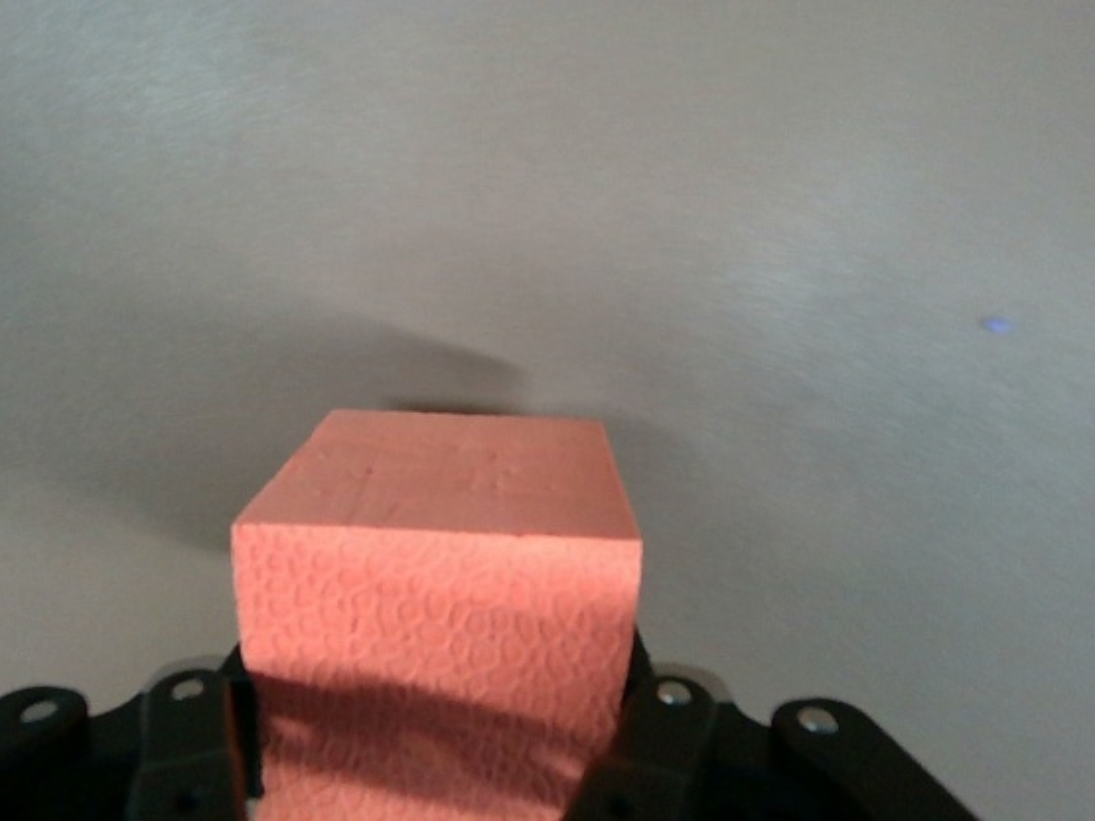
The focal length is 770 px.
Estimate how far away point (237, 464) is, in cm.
20.2
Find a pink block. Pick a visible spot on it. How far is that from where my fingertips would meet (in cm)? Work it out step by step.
Where the fingertips would meet: pixel (451, 645), depth ≈ 16.4 cm
Pink block: pixel (438, 565), depth ≈ 10.9 cm
Forward = object depth - fingertip depth = 10.9 - 16.4 = -5.5 cm
Right of the fingertips ≈ 0.2 cm
Down from the fingertips ≈ -3.2 cm
Straight-line distance = √(forward² + right² + down²) = √((-5.5)² + 0.2² + (-3.2)²) = 6.4 cm
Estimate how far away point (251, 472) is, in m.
0.202
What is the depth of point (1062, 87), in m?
0.186
